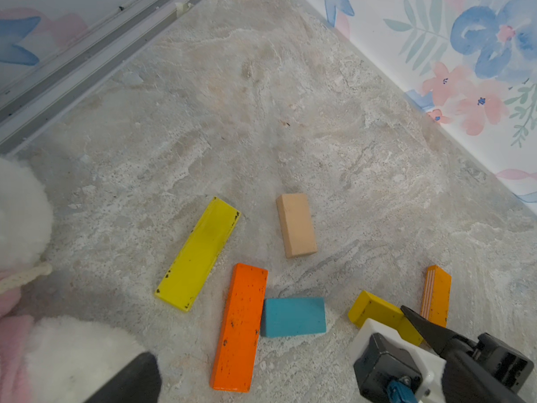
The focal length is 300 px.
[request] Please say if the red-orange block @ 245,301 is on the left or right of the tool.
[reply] left
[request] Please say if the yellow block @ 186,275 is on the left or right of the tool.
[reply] left
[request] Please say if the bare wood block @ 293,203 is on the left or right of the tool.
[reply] left
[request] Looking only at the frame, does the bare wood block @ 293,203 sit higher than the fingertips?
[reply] Yes.
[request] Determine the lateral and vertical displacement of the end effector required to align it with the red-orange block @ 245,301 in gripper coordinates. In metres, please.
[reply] It's 0.049 metres to the left and 0.101 metres down in the gripper's frame.
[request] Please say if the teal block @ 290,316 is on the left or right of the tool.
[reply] left
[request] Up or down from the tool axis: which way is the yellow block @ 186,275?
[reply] In the gripper's frame, pointing straight at the yellow block @ 186,275 requires the gripper to move down.
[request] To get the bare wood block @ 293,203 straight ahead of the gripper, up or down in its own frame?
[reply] For pointing at the bare wood block @ 293,203, the required vertical shift in the end effector's frame is down.
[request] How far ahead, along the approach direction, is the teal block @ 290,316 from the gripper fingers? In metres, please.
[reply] 0.127 metres ahead.
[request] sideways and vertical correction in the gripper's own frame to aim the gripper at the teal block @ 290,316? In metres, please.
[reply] The alignment correction needed for the teal block @ 290,316 in the tool frame is 0.012 metres to the left and 0.121 metres down.
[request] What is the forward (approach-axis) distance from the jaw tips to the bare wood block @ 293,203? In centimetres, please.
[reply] Estimated 20.2 centimetres.
